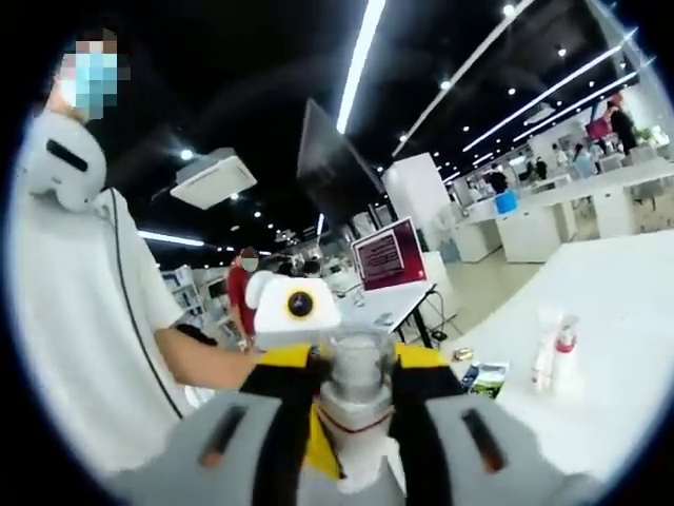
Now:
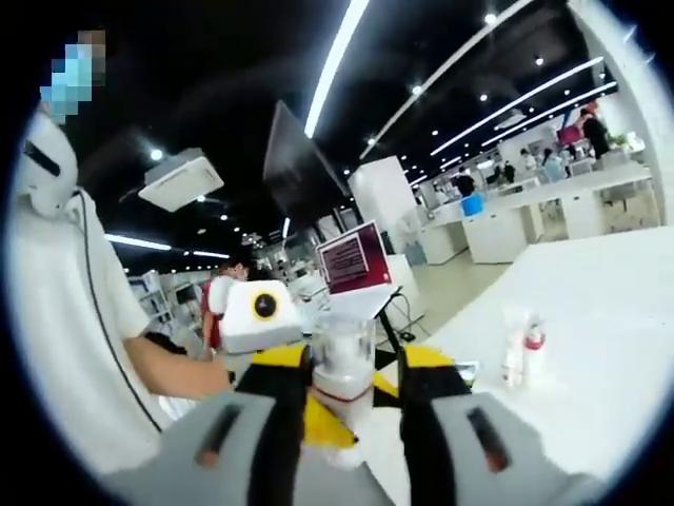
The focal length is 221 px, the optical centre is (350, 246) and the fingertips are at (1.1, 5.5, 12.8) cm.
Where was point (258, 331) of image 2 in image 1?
[291, 328]
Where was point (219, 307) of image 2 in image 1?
[255, 300]
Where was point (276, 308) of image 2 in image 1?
[312, 306]
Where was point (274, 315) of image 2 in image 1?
[309, 314]
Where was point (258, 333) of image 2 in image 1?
[291, 330]
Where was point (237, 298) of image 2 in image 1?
[270, 296]
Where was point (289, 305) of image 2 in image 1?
[325, 302]
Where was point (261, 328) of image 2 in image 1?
[294, 325]
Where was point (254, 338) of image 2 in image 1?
[286, 335]
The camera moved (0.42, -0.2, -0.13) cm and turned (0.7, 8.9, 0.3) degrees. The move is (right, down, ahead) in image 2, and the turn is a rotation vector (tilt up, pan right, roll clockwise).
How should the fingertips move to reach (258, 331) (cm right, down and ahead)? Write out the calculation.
In image 1: (291, 328)
Lens distortion: too large to triangulate
Depth ≈ 17.0 cm
Right of the camera ≈ -8.0 cm
Down from the camera ≈ 7.4 cm
Offset = (right, down, depth) - fingertips = (-8.0, 7.4, 17.0) - (1.1, 5.5, 12.8) = (-9.1, 1.9, 4.2) cm
Is that point where the fingertips would close? no
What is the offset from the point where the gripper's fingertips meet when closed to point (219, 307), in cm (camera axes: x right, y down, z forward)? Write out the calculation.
In image 1: (255, 300)
Lens distortion: too large to triangulate
Depth ≈ 17.4 cm
Right of the camera ≈ -12.2 cm
Down from the camera ≈ 5.6 cm
Offset = (right, down, depth) - fingertips = (-12.2, 5.6, 17.4) - (1.1, 5.5, 12.8) = (-13.3, 0.1, 4.6) cm
Is that point where the fingertips would close? no
